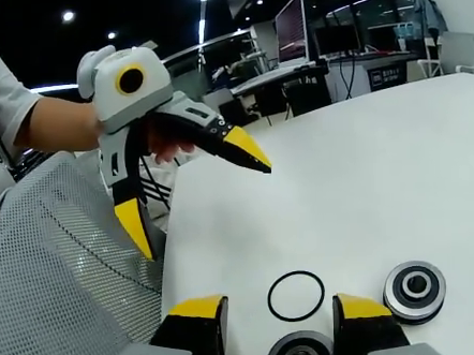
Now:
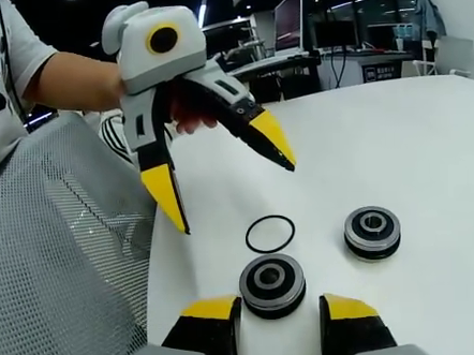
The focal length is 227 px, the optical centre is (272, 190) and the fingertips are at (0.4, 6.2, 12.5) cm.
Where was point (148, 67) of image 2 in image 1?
[121, 107]
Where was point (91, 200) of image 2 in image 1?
[89, 243]
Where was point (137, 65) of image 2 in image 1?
[111, 107]
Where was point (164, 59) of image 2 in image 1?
[134, 98]
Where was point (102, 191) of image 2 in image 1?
[100, 232]
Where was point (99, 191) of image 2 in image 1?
[96, 233]
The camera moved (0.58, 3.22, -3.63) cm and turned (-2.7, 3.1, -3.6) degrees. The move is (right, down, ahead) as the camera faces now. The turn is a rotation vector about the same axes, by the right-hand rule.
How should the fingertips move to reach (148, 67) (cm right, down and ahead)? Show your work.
In image 1: (121, 107)
Lens distortion: too large to triangulate
Depth by eye ≈ 13.9 cm
Right of the camera ≈ -9.6 cm
Down from the camera ≈ -9.6 cm
Offset = (right, down, depth) - fingertips = (-9.6, -9.6, 13.9) - (0.4, 6.2, 12.5) = (-10.0, -15.8, 1.4) cm
Between the fingers? no
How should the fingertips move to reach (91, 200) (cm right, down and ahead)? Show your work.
In image 1: (89, 243)
Lens distortion: too large to triangulate
Depth by eye ≈ 20.1 cm
Right of the camera ≈ -20.8 cm
Down from the camera ≈ 1.1 cm
Offset = (right, down, depth) - fingertips = (-20.8, 1.1, 20.1) - (0.4, 6.2, 12.5) = (-21.2, -5.1, 7.6) cm
Between the fingers? no
